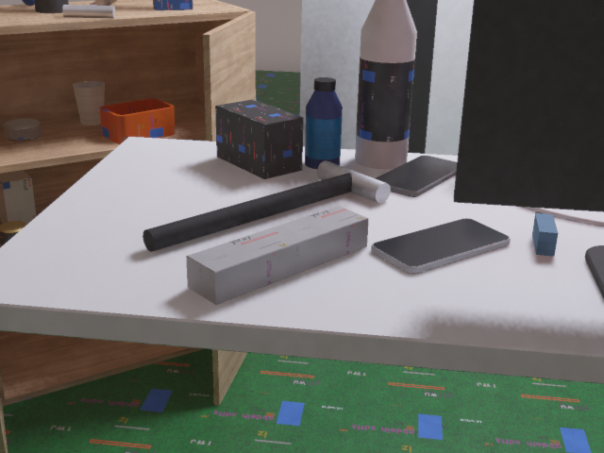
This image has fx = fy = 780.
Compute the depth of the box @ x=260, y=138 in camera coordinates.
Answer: 104.3 cm
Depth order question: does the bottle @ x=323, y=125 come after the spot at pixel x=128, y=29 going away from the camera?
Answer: no
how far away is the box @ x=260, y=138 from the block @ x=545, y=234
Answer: 39.6 cm
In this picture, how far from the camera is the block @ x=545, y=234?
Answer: 84.4 cm
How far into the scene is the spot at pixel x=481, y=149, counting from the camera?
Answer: 74.4 cm
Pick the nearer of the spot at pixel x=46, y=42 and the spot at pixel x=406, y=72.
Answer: the spot at pixel x=406, y=72
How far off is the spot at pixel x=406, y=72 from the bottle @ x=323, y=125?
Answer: 13.3 cm
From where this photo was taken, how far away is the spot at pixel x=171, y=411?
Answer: 191.0 cm
